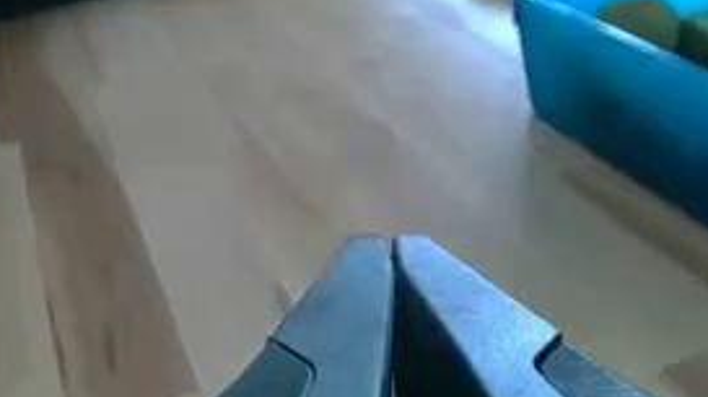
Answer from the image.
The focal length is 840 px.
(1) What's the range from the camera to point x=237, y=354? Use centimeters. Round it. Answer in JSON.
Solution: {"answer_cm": 30}
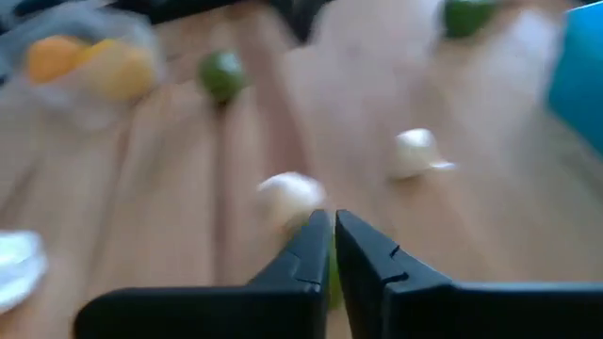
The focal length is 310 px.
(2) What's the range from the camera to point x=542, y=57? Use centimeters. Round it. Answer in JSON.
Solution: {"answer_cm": 29}
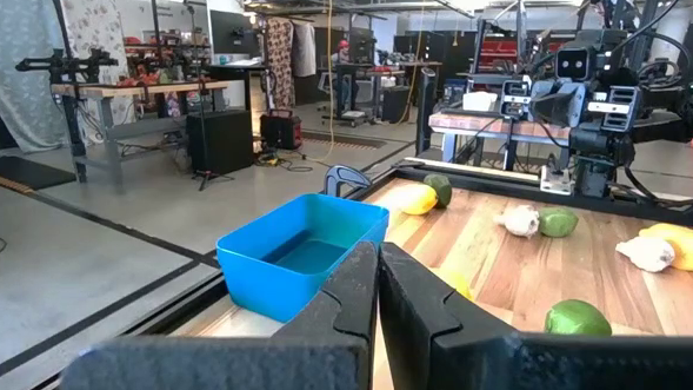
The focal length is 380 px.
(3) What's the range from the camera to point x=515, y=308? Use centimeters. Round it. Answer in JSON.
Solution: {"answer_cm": 40}
